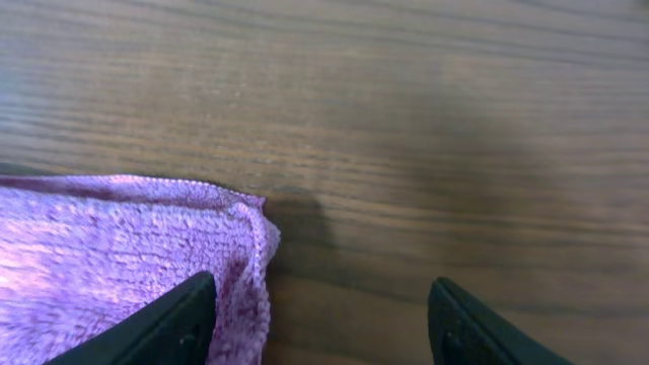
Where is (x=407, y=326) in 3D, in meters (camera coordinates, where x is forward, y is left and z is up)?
(0.127, -0.033, -0.056)

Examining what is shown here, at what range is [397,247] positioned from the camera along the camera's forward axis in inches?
5.54

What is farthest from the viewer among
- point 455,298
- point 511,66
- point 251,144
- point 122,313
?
point 511,66

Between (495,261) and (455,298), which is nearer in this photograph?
(455,298)

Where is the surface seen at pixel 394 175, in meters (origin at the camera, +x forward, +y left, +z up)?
(0.156, -0.035, 0.002)

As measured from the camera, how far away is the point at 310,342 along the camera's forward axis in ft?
0.408

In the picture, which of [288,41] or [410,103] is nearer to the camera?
[410,103]

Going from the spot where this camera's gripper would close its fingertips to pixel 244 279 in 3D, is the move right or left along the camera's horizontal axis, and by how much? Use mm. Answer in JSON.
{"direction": "left", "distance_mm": 28}

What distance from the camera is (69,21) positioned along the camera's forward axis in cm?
20.4

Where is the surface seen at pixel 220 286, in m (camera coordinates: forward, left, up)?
(0.120, 0.037, -0.038)

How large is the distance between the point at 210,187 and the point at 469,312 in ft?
0.373

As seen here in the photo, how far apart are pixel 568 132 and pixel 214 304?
7.26 inches

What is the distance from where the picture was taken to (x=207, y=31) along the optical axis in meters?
0.200

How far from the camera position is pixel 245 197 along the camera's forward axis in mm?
148

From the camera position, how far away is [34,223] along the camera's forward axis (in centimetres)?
12.3

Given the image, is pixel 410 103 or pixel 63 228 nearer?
pixel 63 228

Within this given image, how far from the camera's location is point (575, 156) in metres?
0.161

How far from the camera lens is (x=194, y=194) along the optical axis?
0.144 meters

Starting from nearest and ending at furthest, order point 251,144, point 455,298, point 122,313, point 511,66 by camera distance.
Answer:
1. point 455,298
2. point 122,313
3. point 251,144
4. point 511,66

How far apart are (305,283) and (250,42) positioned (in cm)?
14.4

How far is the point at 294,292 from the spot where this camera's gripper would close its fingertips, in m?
0.040

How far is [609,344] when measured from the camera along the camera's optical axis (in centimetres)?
12.4

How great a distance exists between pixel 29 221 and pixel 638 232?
251 mm

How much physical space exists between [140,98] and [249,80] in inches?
2.33

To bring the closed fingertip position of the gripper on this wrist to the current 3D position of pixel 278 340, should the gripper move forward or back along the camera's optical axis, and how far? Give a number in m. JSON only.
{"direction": "forward", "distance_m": 0.030}

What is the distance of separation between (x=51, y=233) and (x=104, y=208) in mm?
20

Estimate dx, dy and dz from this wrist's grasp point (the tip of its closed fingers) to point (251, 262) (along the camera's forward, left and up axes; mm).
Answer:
(27, 25, 5)
